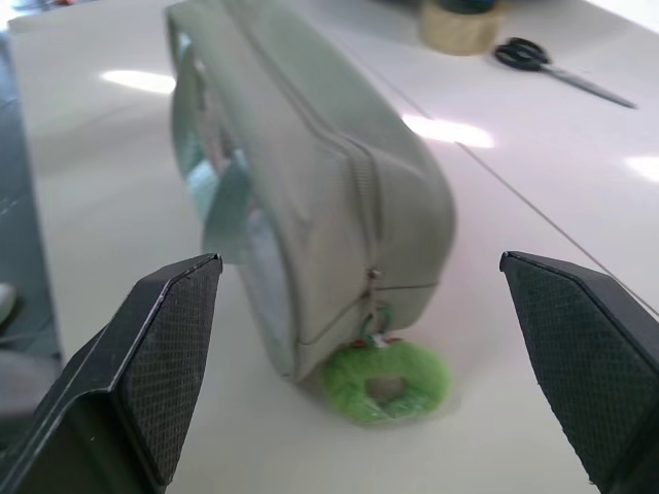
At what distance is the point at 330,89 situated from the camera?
0.667 ft

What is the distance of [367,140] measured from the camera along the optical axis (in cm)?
17.8

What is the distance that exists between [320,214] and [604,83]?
1.676 ft

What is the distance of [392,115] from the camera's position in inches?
7.68

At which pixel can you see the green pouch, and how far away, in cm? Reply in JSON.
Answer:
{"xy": [340, 174], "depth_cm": 16.0}

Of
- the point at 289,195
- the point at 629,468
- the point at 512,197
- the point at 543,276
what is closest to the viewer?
the point at 629,468

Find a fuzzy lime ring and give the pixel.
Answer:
[387,381]

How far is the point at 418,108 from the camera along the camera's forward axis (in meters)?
0.463

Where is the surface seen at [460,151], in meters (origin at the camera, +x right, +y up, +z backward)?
(0.139, 0.097, -0.415)

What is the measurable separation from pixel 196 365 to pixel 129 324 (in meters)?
0.020

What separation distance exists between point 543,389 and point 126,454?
0.078 m

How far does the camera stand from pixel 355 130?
0.183 meters

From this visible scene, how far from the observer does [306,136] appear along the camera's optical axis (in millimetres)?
173

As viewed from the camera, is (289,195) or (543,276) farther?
(289,195)

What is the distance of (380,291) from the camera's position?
197 millimetres

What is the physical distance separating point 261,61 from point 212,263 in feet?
0.512

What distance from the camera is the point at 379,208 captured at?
0.168 meters

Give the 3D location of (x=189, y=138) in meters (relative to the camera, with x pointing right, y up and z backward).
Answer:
(-0.097, 0.078, -0.293)

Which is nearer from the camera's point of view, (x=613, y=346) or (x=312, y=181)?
(x=613, y=346)
